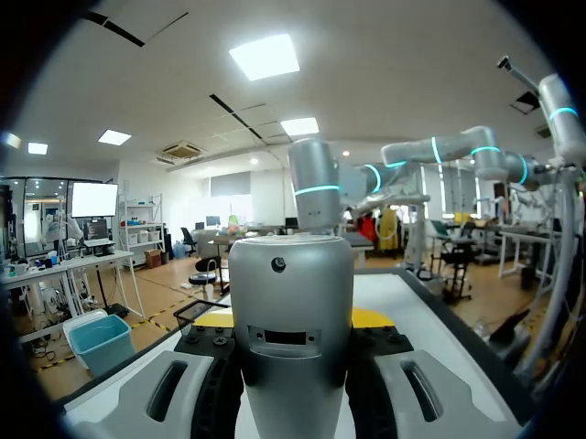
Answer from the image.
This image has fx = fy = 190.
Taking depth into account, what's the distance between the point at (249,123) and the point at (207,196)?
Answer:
3.11 meters
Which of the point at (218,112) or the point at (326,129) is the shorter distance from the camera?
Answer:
the point at (218,112)
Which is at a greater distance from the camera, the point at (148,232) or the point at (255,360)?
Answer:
the point at (148,232)
